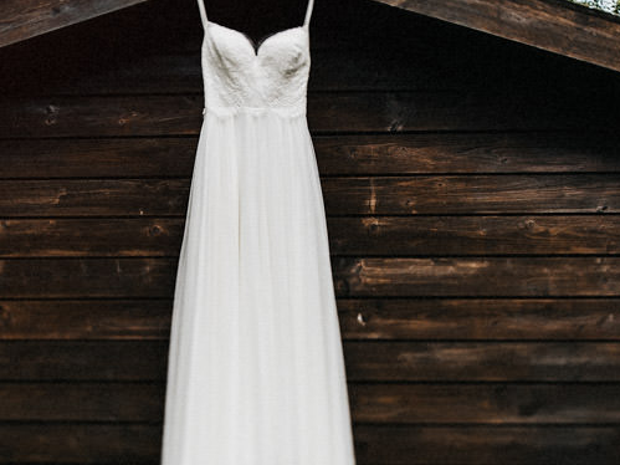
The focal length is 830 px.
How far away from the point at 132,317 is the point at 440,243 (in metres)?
0.97

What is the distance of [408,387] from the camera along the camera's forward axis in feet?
8.25

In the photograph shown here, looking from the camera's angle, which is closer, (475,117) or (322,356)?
(322,356)

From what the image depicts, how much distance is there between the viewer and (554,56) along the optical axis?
8.27 feet

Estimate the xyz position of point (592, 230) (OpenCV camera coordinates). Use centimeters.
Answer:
(86, 0, 262)

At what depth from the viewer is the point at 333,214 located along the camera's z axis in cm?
260

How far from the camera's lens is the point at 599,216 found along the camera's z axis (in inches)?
103

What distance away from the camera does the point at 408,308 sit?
256 centimetres

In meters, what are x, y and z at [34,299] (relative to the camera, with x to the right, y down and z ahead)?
(-0.85, 0.20, 2.52)

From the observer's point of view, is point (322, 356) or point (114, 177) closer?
point (322, 356)

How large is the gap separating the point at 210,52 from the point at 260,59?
14 centimetres

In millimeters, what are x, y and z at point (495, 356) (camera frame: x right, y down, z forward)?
(557, 375, 2539)

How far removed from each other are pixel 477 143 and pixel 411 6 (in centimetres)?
48

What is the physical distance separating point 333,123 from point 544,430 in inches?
44.5

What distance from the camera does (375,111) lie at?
2660 millimetres

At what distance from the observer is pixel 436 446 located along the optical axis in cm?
248

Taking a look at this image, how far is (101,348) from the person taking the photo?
2.49 metres

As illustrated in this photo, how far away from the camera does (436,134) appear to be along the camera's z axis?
8.71 ft

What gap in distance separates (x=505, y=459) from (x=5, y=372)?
1530mm

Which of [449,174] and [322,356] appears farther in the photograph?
[449,174]

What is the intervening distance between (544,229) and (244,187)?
3.14 feet
